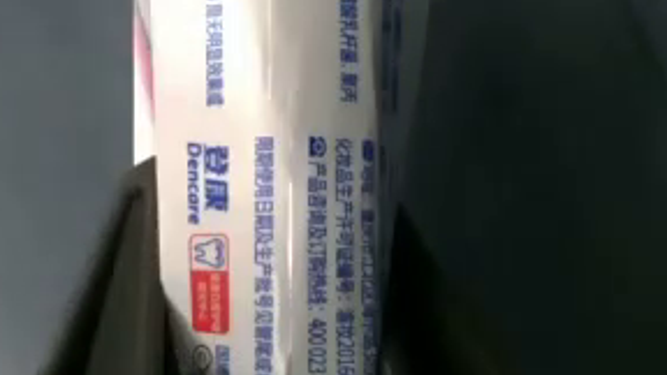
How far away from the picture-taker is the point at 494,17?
270mm

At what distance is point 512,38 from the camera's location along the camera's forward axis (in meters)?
0.268

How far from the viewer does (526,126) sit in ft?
0.833

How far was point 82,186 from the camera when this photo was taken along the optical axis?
199 mm

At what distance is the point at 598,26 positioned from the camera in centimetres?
26.9

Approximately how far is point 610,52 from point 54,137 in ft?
0.581

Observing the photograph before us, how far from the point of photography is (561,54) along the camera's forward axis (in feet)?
0.882

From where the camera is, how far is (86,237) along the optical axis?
192mm

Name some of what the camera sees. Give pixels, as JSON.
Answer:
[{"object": "box", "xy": [283, 26]}]

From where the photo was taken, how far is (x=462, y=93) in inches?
9.99

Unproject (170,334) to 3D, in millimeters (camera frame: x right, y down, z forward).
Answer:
(-19, 17, 88)

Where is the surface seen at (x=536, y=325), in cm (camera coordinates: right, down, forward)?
(5.5, 3.9, 22.5)
